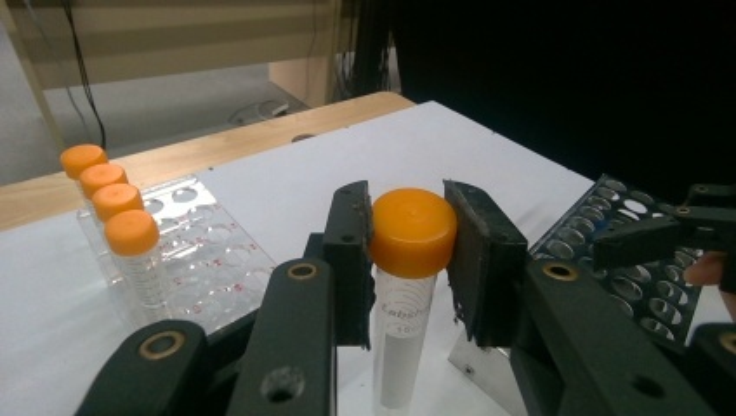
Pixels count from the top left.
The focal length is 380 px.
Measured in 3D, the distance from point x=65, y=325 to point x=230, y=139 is 31 centimeters.
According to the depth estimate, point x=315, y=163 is 45 centimeters from the camera.
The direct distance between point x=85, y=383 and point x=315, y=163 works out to 30 centimeters.
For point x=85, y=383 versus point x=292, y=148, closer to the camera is point x=85, y=383.
